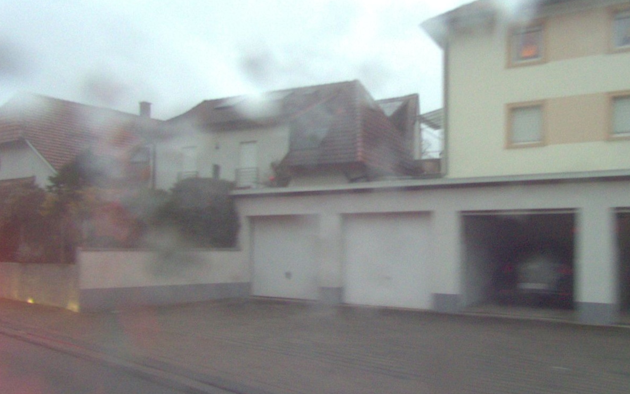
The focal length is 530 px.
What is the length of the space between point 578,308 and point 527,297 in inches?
41.0

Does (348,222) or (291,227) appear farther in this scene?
(291,227)

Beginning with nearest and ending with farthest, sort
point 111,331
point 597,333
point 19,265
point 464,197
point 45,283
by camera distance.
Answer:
point 597,333, point 464,197, point 111,331, point 45,283, point 19,265

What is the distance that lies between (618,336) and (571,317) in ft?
6.76

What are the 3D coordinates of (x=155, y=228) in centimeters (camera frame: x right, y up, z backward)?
(-369, -74, -1274)

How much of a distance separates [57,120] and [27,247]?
2262 cm

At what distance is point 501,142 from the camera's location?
62.3 feet

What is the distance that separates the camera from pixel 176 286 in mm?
12918

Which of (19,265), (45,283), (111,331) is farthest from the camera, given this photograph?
(19,265)

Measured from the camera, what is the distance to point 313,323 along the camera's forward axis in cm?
1006

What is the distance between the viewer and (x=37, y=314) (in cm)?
1216

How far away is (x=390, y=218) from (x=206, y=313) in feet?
15.0

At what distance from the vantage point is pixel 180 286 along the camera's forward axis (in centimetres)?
1297

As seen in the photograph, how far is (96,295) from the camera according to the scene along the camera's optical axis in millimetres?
11850

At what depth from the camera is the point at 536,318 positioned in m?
10.5

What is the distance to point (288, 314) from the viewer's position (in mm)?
11487

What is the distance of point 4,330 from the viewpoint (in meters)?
10.3

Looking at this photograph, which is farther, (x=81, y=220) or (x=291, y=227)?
(x=291, y=227)

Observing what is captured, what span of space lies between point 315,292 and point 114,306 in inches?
179

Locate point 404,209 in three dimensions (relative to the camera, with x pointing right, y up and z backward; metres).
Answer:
(1.97, -0.28, -11.49)

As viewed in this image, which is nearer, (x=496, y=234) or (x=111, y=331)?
(x=111, y=331)

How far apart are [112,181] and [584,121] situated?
600 inches

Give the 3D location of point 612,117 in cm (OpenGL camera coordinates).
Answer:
(989, 258, -1718)
